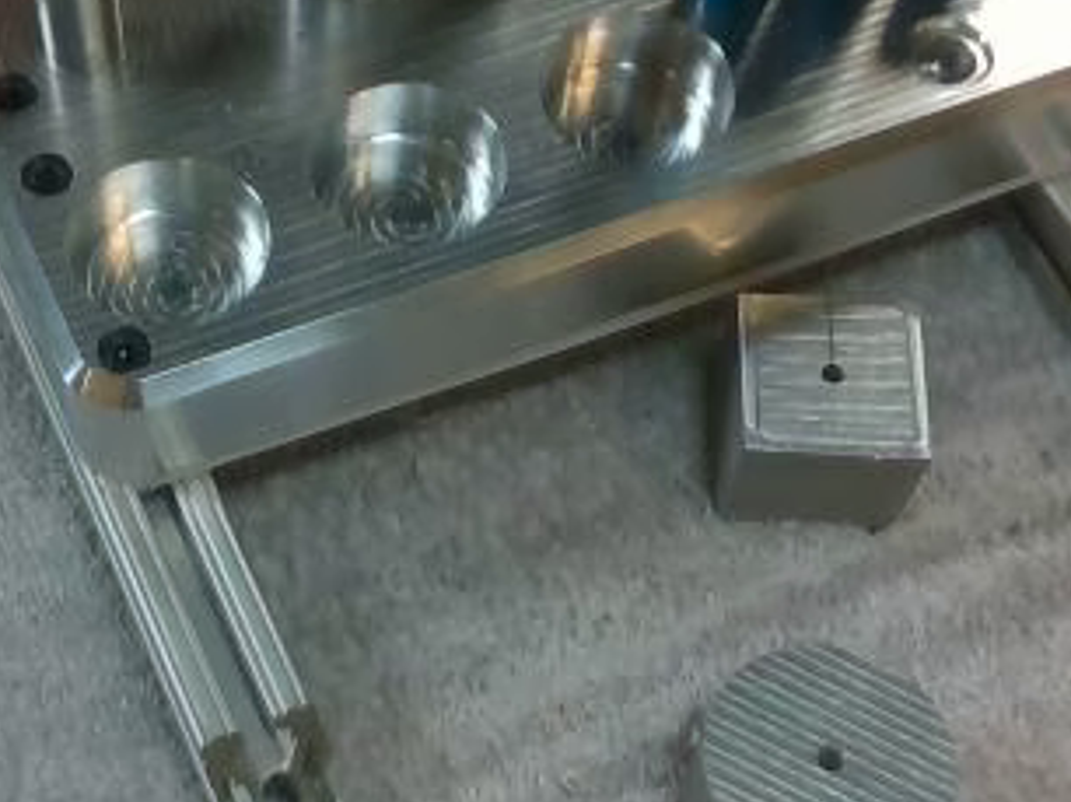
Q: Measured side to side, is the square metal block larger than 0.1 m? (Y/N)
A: N
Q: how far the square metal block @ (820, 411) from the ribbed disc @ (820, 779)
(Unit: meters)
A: 0.082 m
